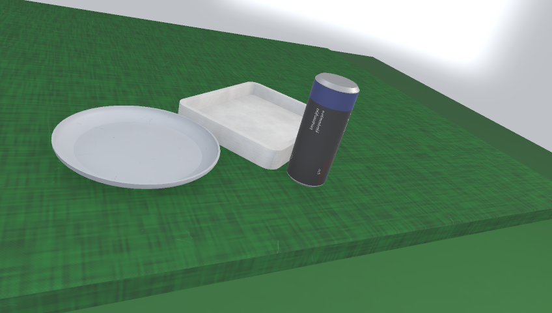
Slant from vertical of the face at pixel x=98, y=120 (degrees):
69
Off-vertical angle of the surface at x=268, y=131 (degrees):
90
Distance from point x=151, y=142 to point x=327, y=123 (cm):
22
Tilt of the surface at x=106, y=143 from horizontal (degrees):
0
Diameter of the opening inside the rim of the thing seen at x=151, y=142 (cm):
18
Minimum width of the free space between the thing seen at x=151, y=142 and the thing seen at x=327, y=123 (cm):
9
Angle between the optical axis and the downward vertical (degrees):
62
